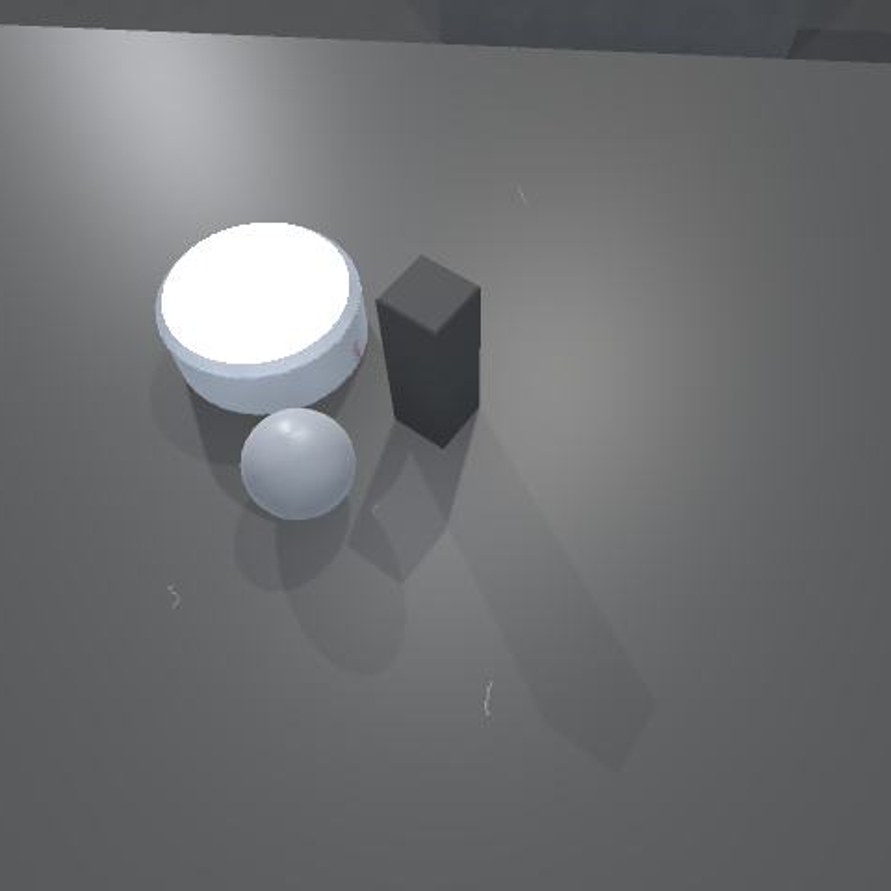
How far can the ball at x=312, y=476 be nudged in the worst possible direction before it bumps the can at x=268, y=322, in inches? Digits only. 0.6
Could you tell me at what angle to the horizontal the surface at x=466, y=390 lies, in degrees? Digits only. 90
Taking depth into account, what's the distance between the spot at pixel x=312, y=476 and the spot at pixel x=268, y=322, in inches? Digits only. 3.0
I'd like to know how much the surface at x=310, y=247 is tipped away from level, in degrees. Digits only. 0
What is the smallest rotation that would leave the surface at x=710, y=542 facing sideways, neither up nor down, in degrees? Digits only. 90
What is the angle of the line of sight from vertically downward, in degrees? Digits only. 30
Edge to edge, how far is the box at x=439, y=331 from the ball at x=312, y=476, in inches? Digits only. 1.0
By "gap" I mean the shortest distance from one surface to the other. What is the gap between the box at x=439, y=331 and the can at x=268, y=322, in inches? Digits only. 1.1
